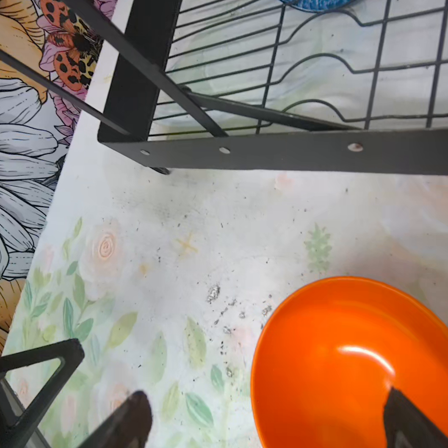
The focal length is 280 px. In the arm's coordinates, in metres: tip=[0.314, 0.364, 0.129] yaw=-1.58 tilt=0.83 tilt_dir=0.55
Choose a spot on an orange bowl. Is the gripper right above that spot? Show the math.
Orange bowl: at (364, 371)
Where the gripper would land: (351, 356)
Gap right in the picture ≈ 0.007 m
Gap up in the picture ≈ -0.008 m
Picture right, in the arm's axes = (cos(yaw), sin(yaw)) = (cos(-1.58), sin(-1.58)) = (-0.009, -1.000)
Picture up, in the arm's axes = (-sin(yaw), cos(yaw)) = (1.000, -0.009)
Move = gap right * picture right + gap up * picture up = 0.007 * (-0.009, -1.000) + (-0.008) * (1.000, -0.009) = (-0.008, -0.007) m
Goal = tip + move = (0.314, 0.364) + (-0.008, -0.007) = (0.306, 0.357) m
Distance to move = sqrt((-0.008)^2 + (-0.007)^2) = 0.011 m
Lined up (within 0.02 m)? 0.011 < 0.02, so yes
